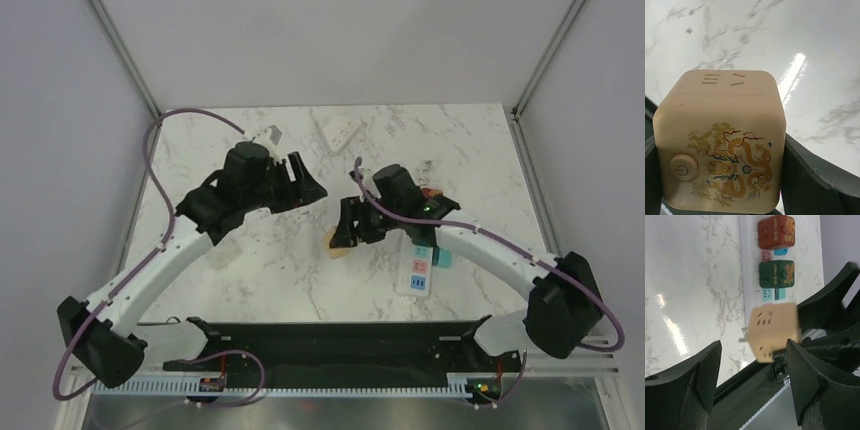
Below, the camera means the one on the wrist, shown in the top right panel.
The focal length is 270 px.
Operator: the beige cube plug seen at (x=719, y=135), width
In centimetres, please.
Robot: 5.5 cm
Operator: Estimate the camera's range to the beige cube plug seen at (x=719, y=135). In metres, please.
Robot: 0.112 m
